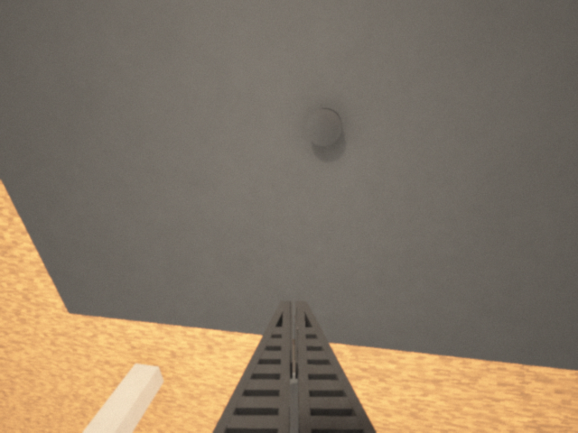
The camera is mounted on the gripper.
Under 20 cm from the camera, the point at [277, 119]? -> no
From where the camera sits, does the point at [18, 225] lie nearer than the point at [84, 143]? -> no
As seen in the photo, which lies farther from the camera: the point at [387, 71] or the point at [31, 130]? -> point at [31, 130]
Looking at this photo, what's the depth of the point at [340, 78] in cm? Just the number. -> 28.9
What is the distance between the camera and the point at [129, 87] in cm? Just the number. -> 33.3
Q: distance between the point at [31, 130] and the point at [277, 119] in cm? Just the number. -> 37.0
